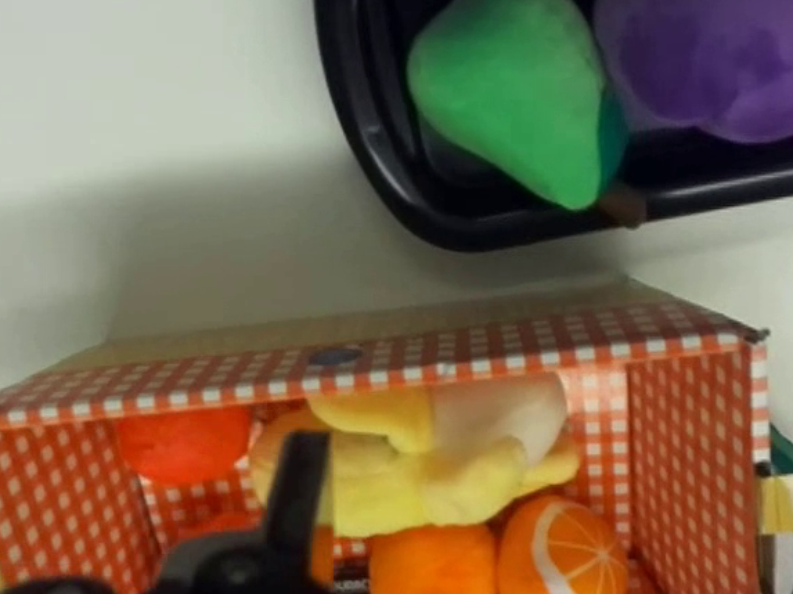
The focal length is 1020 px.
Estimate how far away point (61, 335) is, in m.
0.428
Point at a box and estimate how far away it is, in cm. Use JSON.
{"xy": [58, 514], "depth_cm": 38.4}
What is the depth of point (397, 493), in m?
0.379
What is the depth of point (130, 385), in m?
0.345
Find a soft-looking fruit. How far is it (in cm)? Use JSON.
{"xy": [562, 558], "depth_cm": 40.5}
